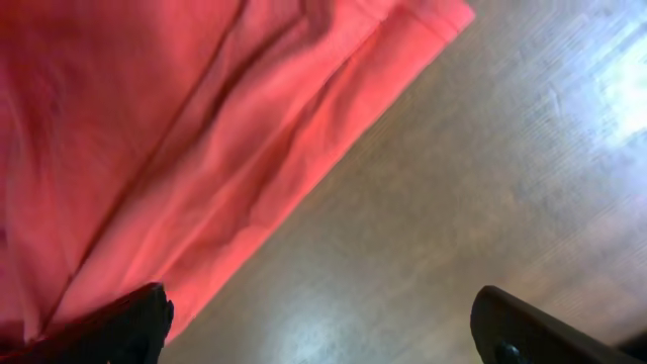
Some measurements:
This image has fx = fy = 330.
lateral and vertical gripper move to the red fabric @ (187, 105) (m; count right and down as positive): -0.075, -0.034
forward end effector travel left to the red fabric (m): 0.111
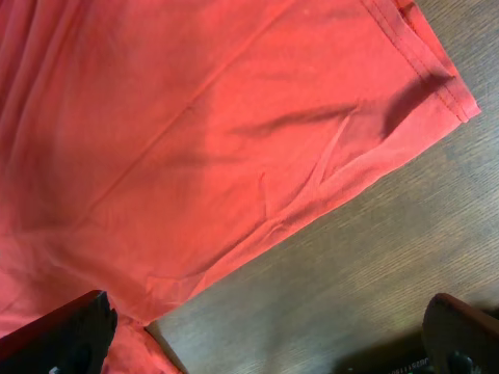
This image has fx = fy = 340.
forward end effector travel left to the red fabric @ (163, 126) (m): 0.235
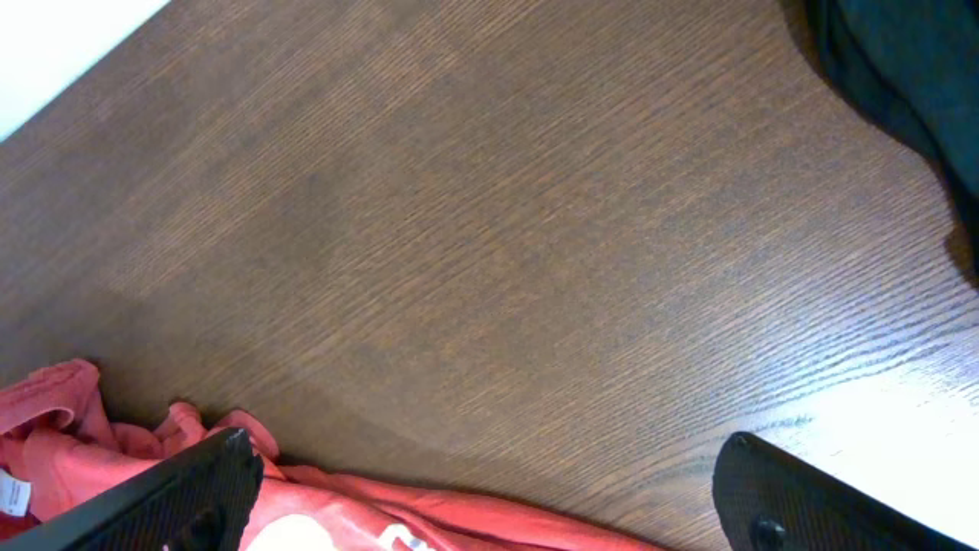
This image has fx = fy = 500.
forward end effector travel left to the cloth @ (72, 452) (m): 0.143
